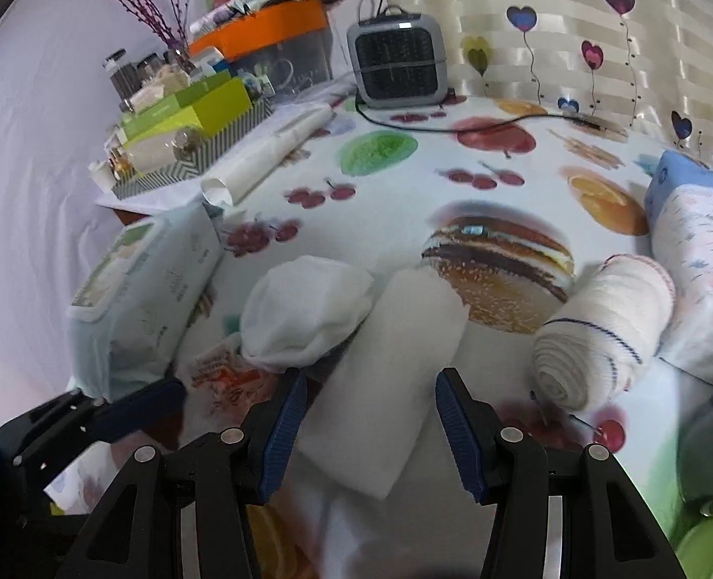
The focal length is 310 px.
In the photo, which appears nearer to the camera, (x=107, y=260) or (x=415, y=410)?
(x=415, y=410)

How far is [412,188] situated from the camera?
0.23 m

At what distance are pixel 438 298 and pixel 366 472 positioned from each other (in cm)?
8.7

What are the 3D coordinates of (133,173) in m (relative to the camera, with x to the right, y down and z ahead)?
(-0.480, -0.252, 0.504)

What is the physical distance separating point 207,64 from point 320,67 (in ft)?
0.81

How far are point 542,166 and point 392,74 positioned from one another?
0.734ft

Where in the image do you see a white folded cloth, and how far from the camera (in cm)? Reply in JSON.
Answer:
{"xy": [396, 363], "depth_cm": 13.2}

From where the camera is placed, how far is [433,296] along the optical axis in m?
0.15

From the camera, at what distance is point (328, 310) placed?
0.12 meters

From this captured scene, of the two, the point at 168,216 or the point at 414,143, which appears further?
the point at 414,143

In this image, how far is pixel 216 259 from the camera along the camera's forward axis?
0.23 meters

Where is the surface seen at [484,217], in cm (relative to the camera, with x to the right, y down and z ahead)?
(8.5, -4.9, 19.2)

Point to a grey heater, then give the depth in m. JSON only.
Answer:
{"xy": [396, 61], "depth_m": 0.302}

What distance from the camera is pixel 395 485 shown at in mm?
109

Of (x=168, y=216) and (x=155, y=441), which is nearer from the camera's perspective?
(x=155, y=441)

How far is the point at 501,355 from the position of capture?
133 mm

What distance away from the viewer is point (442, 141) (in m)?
0.27

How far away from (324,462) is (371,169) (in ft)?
0.77

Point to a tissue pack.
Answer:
(712, 262)

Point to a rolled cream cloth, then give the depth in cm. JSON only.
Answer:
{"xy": [607, 327], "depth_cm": 8.2}

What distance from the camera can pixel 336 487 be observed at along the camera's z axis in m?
0.11
